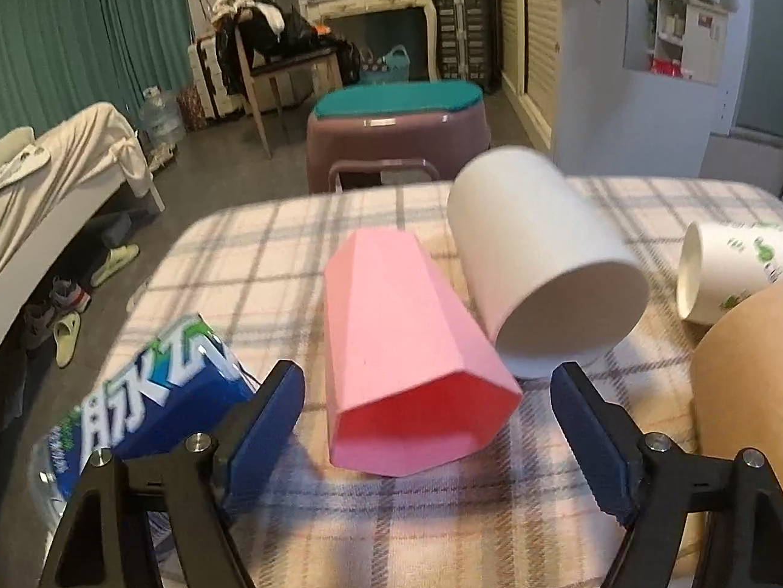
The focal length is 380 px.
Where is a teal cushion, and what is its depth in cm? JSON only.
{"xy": [400, 99], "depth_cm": 61.3}
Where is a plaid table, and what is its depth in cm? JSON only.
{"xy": [453, 531], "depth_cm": 11.4}
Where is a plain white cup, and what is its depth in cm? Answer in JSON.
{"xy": [537, 270], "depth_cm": 12.2}
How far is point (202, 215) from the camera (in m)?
1.305
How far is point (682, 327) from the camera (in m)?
0.169
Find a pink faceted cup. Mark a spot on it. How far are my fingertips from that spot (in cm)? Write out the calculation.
Where the fingertips would meet: pixel (425, 364), depth ≈ 13.1 cm
Pink faceted cup: pixel (404, 355), depth ≈ 10.6 cm
Forward = object depth − fingertip depth = 10.6 − 13.1 = -2.5 cm
Right of the fingertips ≈ -0.6 cm
Down from the fingertips ≈ -0.9 cm
Straight-line distance = √(forward² + right² + down²) = √((-2.5)² + (-0.6)² + (-0.9)²) = 2.7 cm
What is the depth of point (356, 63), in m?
1.456
